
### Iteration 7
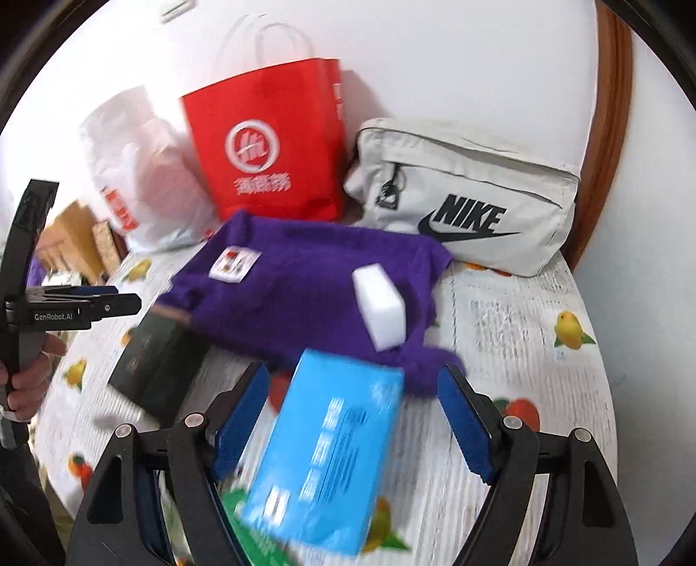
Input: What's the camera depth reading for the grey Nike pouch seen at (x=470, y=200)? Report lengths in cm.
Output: It's 30.1 cm away.

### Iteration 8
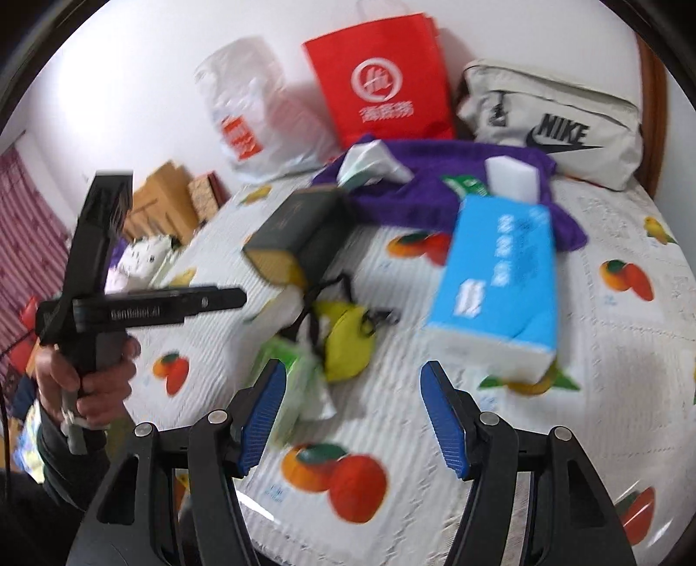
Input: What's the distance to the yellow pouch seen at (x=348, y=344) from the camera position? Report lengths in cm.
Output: About 20.7 cm.
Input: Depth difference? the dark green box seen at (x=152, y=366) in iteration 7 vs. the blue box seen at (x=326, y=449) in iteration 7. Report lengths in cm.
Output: 4.2 cm more distance.
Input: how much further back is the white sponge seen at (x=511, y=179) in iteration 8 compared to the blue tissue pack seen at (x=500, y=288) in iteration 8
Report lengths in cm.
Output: By about 8.5 cm.
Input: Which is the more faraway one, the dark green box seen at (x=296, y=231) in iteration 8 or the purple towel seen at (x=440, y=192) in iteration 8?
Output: The more distant is the purple towel.
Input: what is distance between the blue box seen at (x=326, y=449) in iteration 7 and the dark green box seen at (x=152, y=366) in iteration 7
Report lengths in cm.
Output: Looks like 19.2 cm.
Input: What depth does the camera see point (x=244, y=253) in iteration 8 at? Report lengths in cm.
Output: Approximately 27.6 cm.
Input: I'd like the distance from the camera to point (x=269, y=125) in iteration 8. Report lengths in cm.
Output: It's roughly 40.0 cm from the lens.
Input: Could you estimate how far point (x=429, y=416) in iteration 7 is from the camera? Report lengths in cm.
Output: 22.9 cm.
